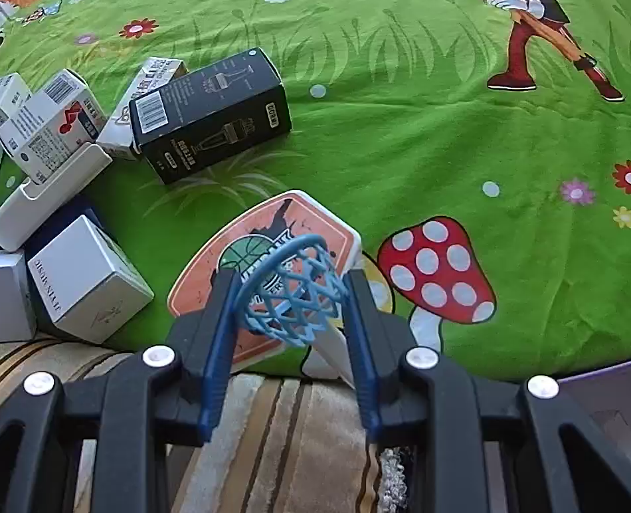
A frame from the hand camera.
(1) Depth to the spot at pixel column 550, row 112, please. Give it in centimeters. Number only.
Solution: 22.3
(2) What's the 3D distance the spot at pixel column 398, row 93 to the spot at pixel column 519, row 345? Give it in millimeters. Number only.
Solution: 164
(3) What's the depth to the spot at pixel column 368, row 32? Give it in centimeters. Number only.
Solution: 26.1
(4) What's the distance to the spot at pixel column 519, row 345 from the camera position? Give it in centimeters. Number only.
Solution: 17.3
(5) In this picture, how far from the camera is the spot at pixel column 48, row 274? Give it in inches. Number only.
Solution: 6.3
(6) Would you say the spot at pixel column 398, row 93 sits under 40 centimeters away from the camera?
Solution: Yes
